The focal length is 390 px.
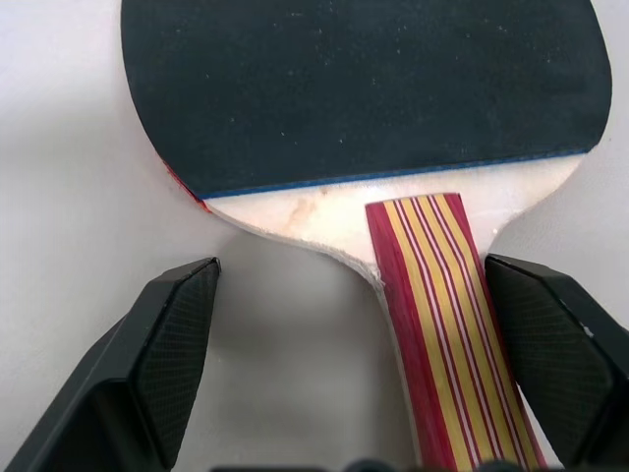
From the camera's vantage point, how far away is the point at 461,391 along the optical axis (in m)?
0.080

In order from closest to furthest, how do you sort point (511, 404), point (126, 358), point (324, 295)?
point (126, 358)
point (511, 404)
point (324, 295)

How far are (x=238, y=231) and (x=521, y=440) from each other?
0.274 ft

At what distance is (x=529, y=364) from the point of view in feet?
0.253

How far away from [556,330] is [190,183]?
0.085 metres

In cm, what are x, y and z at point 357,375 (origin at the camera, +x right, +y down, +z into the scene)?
(1.3, 3.6, 10.0)

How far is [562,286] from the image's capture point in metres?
0.073

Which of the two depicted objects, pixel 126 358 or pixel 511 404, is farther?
pixel 511 404

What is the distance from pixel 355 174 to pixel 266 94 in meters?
0.031

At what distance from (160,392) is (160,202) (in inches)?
2.32

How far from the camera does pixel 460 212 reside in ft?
0.317

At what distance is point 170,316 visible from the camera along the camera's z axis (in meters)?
0.070

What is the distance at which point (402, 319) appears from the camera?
87 mm

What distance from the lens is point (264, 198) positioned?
96mm

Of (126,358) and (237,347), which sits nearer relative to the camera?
(126,358)

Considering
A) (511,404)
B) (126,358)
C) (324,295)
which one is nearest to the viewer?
(126,358)

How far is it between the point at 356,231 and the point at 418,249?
0.051 feet

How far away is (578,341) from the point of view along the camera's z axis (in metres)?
0.066

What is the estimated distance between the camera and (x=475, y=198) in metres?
0.103

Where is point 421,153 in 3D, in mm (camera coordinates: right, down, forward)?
(30, -22, 103)

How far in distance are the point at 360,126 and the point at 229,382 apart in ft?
0.240

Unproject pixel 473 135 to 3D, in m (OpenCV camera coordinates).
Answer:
(0.045, -0.028, 0.106)
